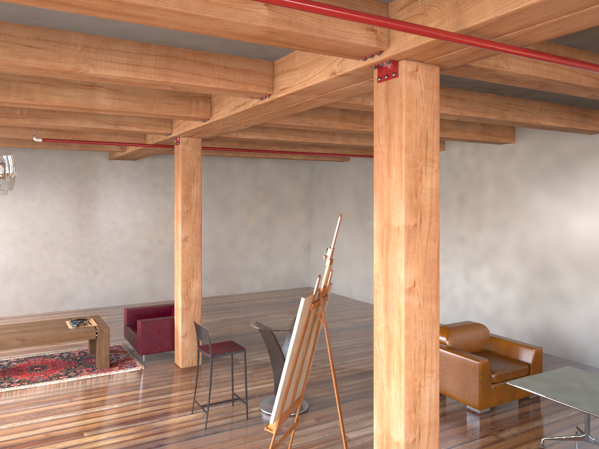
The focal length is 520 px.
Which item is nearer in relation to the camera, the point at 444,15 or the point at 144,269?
the point at 444,15

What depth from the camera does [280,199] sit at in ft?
42.4

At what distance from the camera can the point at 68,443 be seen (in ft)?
15.7

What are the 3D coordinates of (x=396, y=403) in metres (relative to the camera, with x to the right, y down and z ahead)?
(0.58, 1.23, 3.13)

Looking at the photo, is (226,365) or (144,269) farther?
(144,269)

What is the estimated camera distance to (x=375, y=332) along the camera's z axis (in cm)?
330

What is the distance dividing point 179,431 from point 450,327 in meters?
3.24

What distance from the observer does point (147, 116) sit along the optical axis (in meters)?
5.42

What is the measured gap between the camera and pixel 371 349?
775 cm

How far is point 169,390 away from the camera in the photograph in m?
6.09

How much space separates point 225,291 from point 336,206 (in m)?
3.30

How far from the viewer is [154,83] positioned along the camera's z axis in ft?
12.8

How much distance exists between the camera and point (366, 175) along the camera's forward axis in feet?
37.1

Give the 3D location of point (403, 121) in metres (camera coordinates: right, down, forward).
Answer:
(0.62, -0.47, 3.07)

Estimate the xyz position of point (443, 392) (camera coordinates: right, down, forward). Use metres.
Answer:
(1.62, 2.16, 5.83)

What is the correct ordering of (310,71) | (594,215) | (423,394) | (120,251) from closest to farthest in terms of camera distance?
1. (423,394)
2. (310,71)
3. (594,215)
4. (120,251)

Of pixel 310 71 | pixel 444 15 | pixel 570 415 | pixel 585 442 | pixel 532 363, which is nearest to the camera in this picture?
pixel 444 15

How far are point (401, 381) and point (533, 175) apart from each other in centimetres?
568

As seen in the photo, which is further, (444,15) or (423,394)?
(423,394)

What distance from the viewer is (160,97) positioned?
528 centimetres

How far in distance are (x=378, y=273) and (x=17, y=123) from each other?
15.6 ft

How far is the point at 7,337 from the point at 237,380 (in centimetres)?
287

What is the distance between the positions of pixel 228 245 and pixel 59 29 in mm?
9027
